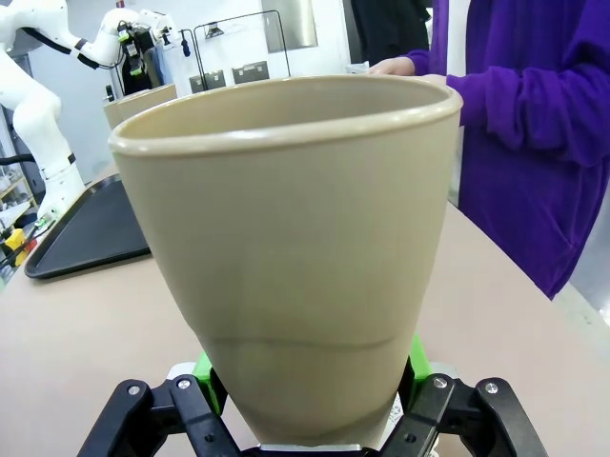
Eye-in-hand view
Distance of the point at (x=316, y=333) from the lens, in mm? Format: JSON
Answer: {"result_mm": 75}
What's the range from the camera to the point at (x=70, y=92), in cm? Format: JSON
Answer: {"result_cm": 322.6}
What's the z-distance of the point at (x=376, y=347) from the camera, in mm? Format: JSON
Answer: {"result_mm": 83}
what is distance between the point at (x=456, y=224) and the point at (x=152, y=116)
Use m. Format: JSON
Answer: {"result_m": 0.292}
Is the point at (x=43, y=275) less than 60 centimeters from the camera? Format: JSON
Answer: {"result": true}
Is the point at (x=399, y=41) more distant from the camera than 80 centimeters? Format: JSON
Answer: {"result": true}
